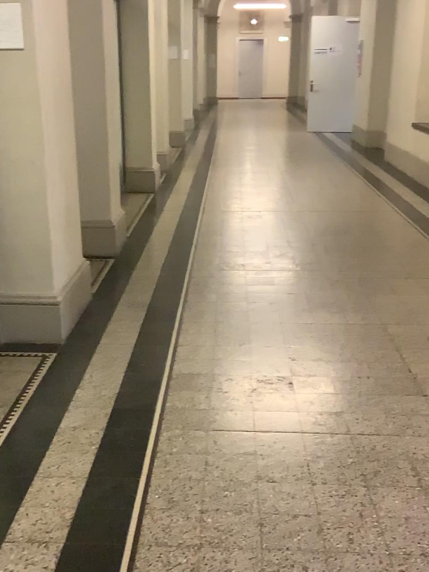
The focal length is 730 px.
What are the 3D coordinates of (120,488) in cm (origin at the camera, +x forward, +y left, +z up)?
(264, 35, -74)

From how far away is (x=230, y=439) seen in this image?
9.85ft

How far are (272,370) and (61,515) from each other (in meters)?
1.52

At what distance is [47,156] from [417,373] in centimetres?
220

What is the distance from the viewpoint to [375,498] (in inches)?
103

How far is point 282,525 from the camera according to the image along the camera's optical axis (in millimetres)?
2433

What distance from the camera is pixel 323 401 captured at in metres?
3.36

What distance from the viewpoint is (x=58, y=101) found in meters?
3.89

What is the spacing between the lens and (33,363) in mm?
3757

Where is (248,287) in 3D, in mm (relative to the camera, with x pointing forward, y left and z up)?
(4983, -226, -13)

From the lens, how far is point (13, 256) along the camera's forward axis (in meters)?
3.98

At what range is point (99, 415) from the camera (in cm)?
320

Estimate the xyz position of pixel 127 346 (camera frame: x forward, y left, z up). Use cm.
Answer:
(399, 48, -33)

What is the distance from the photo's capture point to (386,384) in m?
3.56
